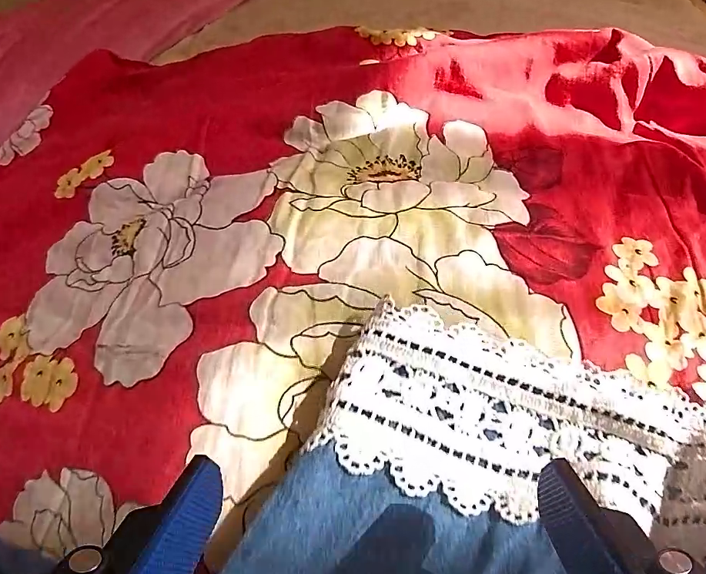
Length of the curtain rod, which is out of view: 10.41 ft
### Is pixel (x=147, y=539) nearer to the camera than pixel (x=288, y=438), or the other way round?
pixel (x=147, y=539)

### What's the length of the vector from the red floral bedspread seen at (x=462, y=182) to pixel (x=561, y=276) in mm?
79

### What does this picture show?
A blue garment or cloth with white lace trim lies on red fabric printed with large flowers, with two blue and black gripper jaws at the bottom of the view.

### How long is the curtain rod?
The curtain rod is 10.41 ft long.

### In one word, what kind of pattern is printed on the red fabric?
Floral

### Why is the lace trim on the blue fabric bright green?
The lace trim isn't green; it is white.

